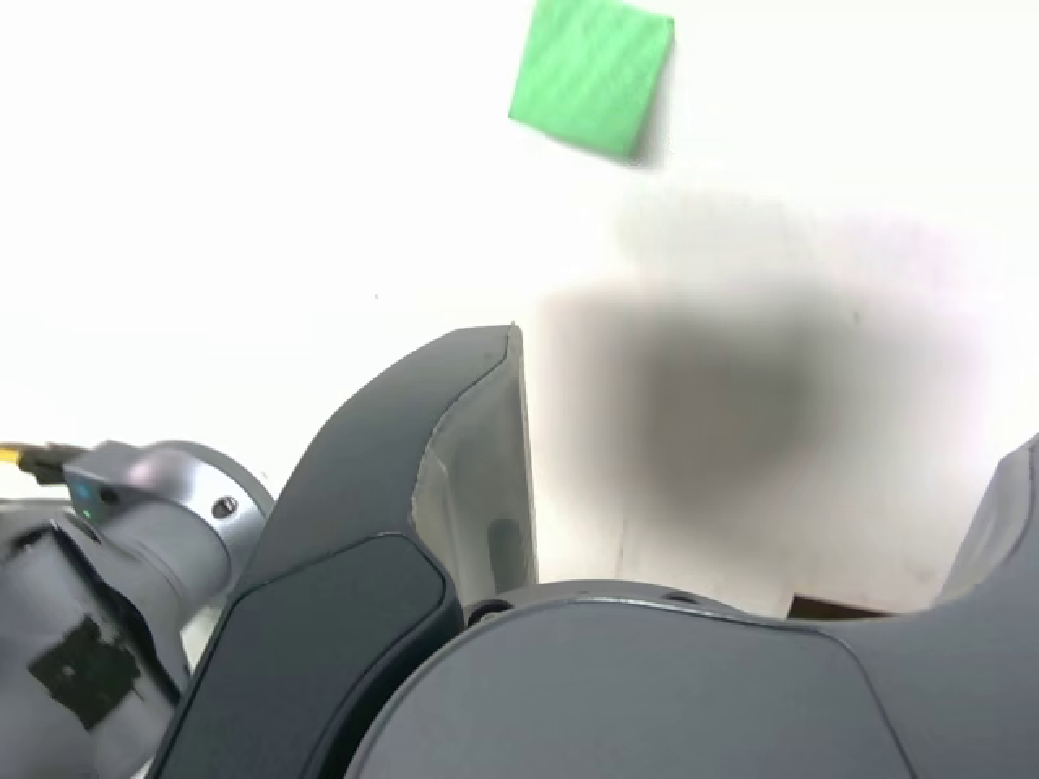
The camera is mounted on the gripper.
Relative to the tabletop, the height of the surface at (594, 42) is four centimetres.
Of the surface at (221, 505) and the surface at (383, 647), the surface at (221, 505) is lower.
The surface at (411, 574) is nineteen centimetres above the tabletop.
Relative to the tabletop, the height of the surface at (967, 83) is zero centimetres.
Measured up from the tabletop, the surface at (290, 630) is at twenty centimetres.
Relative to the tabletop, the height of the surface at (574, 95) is four centimetres.
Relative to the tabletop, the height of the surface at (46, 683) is eleven centimetres.
